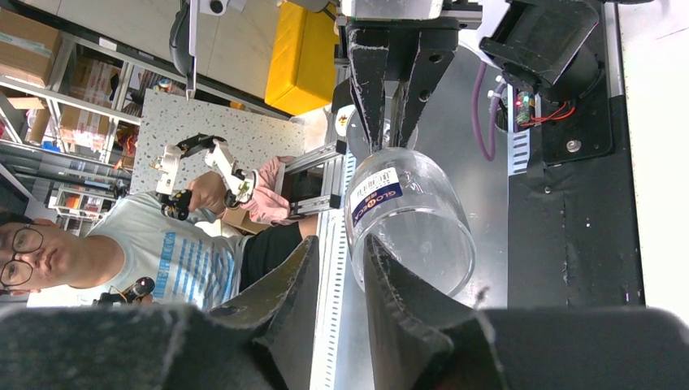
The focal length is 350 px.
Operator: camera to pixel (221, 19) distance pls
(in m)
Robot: Approx. 2.48 meters.
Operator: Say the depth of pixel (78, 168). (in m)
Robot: Approx. 4.26 meters.
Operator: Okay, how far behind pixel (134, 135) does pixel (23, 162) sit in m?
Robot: Approx. 1.13 meters.
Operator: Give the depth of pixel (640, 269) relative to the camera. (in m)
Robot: Approx. 0.33 meters.
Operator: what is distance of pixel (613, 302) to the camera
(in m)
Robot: Approx. 0.34 meters.
